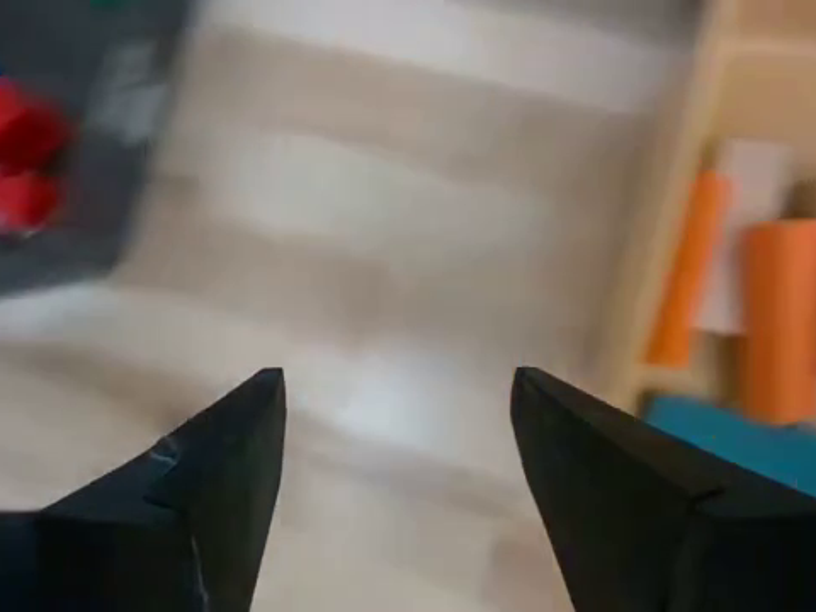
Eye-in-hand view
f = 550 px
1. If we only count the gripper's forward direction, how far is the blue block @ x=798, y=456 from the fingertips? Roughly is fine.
0.08 metres
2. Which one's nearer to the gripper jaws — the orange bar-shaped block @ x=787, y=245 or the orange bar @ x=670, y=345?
the orange bar
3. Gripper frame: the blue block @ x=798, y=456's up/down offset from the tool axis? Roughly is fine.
0.07 metres down
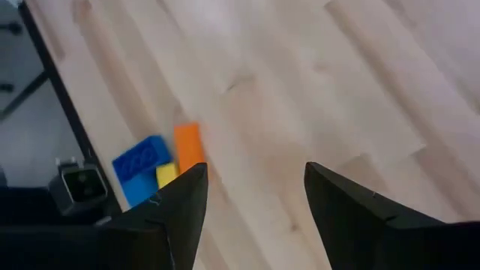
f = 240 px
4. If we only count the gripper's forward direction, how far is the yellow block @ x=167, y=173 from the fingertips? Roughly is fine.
0.14 metres
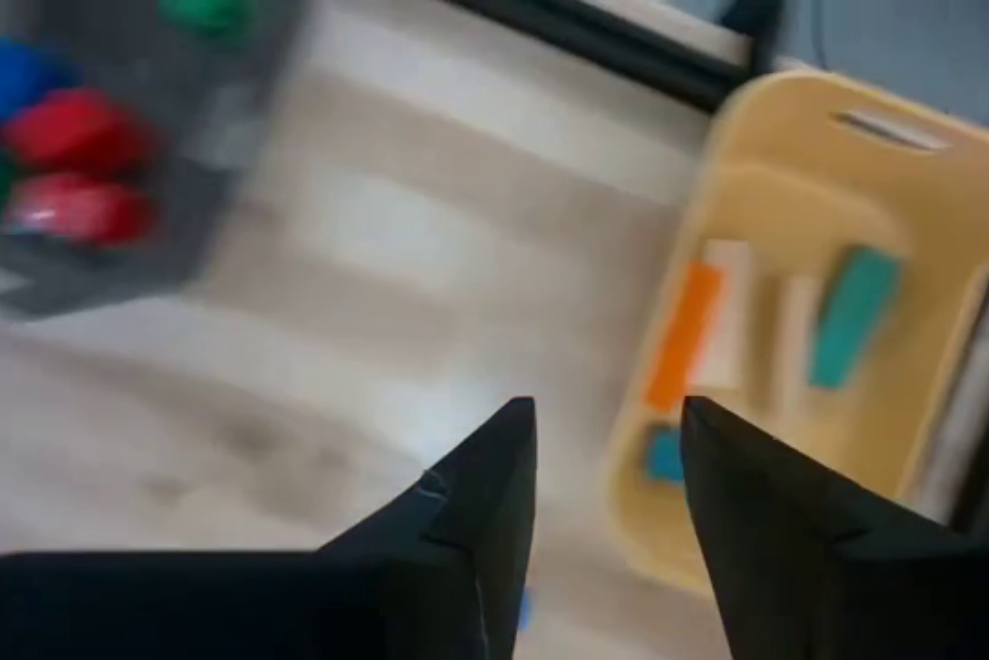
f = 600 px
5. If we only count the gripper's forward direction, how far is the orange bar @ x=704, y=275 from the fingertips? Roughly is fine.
0.19 metres
